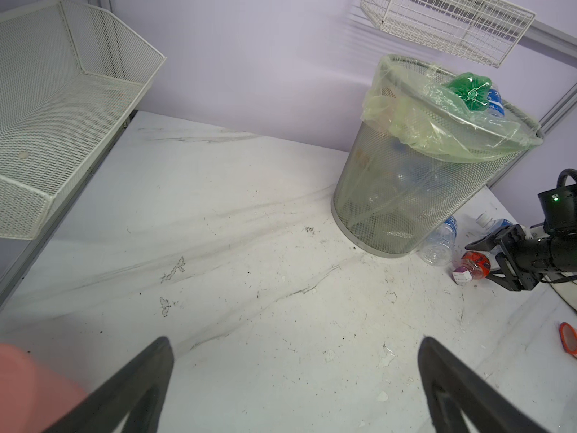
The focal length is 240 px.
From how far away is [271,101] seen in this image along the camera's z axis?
0.646 metres

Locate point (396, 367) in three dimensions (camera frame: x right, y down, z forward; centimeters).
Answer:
(16.4, 21.3, 36.4)

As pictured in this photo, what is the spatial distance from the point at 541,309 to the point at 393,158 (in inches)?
19.65

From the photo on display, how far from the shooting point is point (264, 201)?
1.712 feet

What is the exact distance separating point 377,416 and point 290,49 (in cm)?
66.8

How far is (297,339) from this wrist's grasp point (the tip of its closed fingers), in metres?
0.288

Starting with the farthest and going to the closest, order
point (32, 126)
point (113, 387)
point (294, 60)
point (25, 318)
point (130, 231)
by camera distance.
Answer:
1. point (294, 60)
2. point (130, 231)
3. point (32, 126)
4. point (25, 318)
5. point (113, 387)

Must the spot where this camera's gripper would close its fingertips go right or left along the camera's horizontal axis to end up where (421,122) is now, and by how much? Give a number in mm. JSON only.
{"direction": "right", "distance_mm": 169}

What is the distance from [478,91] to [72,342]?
24.20 inches

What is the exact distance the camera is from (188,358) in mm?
314

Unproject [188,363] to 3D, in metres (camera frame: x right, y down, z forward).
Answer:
(-0.124, 0.171, 0.312)

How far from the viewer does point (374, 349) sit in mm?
374

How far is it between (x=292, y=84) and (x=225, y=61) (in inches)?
6.61

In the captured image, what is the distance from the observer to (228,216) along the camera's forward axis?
0.473 meters

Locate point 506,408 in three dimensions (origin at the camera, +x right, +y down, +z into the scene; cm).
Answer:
(5.6, 4.5, 6.0)

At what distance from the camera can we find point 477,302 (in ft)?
1.589

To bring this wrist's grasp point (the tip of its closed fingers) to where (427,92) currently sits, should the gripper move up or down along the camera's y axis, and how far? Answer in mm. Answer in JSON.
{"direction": "up", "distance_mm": 191}

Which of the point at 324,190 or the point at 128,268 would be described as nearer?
the point at 128,268

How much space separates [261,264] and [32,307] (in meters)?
0.293

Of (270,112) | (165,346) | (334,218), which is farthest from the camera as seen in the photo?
(270,112)

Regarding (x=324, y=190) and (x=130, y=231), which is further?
(x=324, y=190)

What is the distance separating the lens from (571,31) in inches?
22.01

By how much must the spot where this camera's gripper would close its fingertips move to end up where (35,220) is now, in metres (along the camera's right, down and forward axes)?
(-0.216, -0.047, 0.119)

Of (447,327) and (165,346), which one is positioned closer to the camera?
(165,346)

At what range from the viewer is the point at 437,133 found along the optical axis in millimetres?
298

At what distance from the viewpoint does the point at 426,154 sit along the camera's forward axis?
1.072ft

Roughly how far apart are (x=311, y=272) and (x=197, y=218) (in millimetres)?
226
